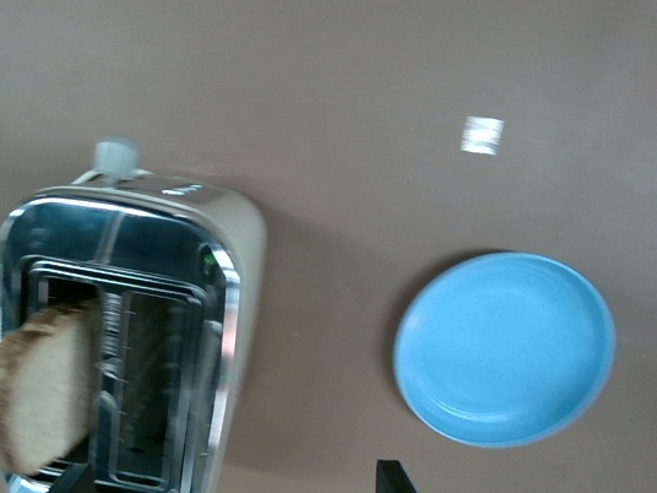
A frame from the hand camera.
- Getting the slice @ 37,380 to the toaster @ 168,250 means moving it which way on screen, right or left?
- right
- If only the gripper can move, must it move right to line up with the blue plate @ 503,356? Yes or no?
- yes
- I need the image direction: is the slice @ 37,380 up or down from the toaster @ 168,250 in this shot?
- down
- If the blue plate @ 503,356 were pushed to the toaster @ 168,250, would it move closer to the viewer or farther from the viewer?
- closer
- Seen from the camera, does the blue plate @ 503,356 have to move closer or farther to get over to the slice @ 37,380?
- closer
